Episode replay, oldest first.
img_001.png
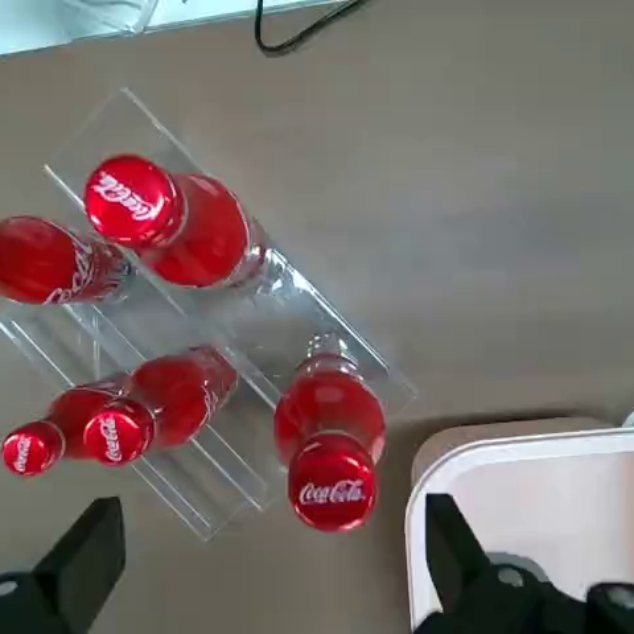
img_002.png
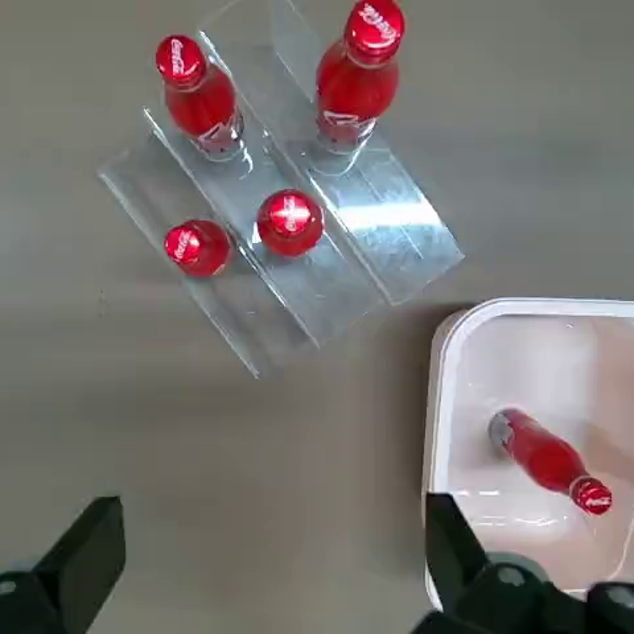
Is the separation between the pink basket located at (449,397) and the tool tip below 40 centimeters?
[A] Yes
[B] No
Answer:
A
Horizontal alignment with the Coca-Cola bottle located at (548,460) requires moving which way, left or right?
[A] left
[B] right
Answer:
B
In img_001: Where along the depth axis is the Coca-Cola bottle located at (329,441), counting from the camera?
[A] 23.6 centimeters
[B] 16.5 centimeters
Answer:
B
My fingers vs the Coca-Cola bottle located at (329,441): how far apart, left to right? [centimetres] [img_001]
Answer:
Right 1.6 centimeters.
